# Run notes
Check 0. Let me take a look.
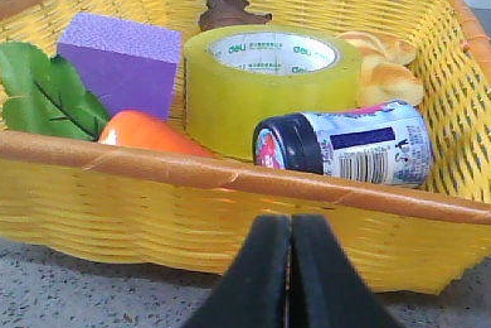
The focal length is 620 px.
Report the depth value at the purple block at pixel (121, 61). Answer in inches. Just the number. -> 12.6
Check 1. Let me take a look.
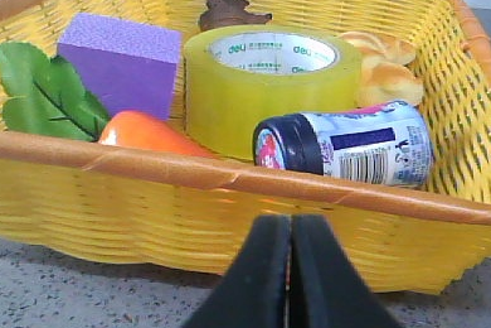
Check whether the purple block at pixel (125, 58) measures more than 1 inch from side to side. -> yep
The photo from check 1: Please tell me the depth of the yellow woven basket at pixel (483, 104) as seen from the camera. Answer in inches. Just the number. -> 13.0
